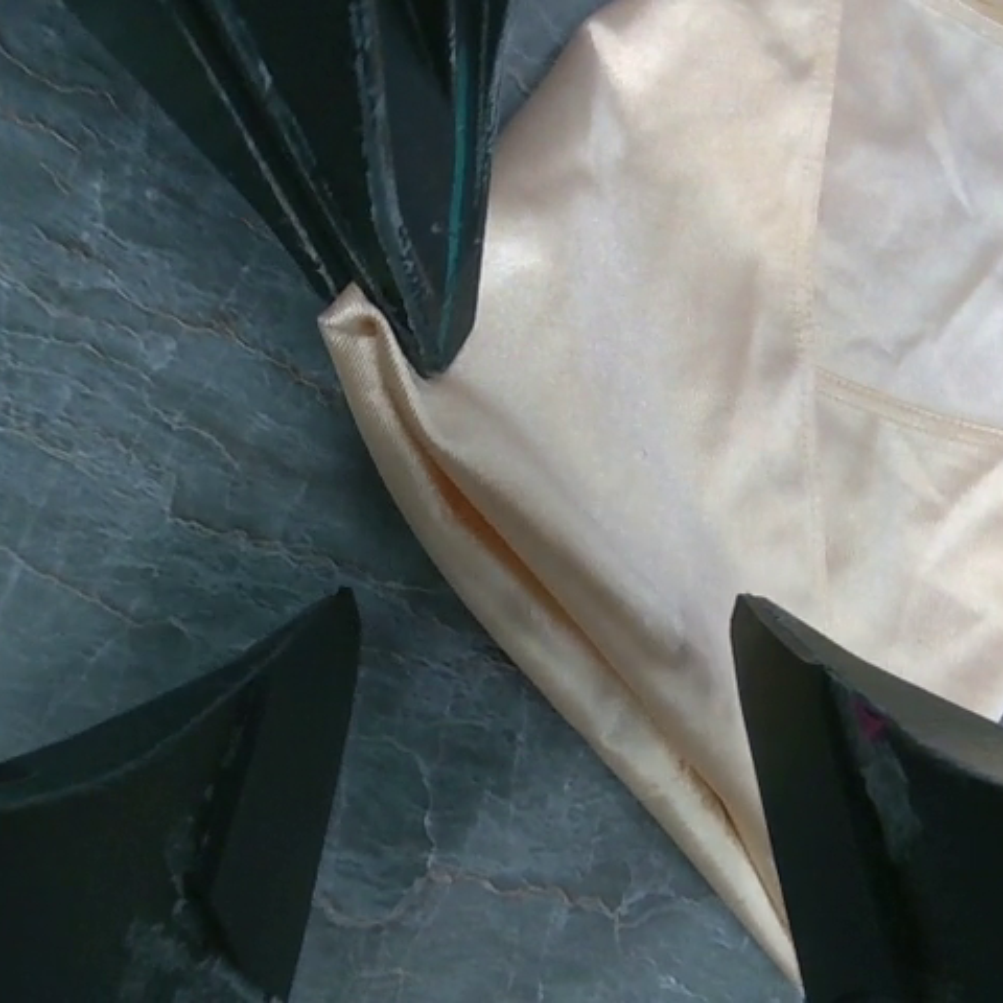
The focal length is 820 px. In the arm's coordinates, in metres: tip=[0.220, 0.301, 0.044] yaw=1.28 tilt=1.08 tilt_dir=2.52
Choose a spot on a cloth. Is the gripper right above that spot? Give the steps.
Cloth: at (774, 360)
Going straight down, the gripper lands at: (484, 615)
Gap right in the image ≈ 0.091 m
Gap up in the image ≈ 0.069 m
Image right, in the arm's axes = (cos(yaw), sin(yaw)) = (cos(1.28), sin(1.28)) = (0.287, 0.958)
Image up, in the arm's axes = (-sin(yaw), cos(yaw)) = (-0.958, 0.287)
Move = gap right · image right + gap up · image up = 0.091 · (0.287, 0.958) + 0.069 · (-0.958, 0.287) = (-0.040, 0.107) m
Target = tip + move = (0.220, 0.301) + (-0.040, 0.107) = (0.180, 0.408) m
Length of the move = √((-0.040)² + 0.107²) = 0.114 m
Lined up (within 0.02 m)? 0.114 ≥ 0.02, so no
